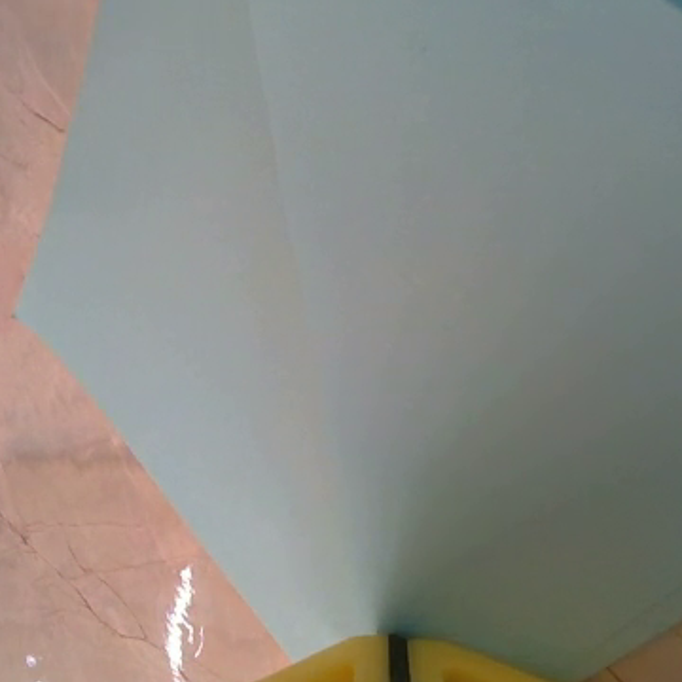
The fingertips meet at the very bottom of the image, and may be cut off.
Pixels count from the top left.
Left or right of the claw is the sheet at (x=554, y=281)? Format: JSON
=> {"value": "right"}
